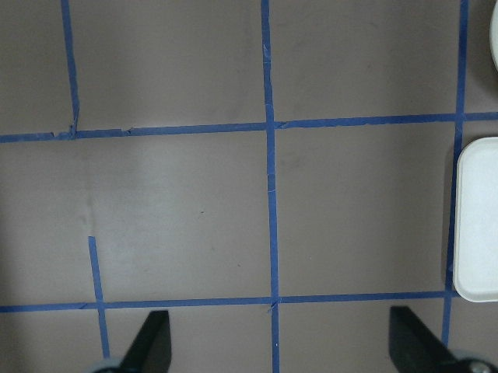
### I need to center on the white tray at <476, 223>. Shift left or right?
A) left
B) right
B

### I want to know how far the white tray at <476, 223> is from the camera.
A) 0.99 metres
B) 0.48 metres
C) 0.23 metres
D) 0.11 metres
B

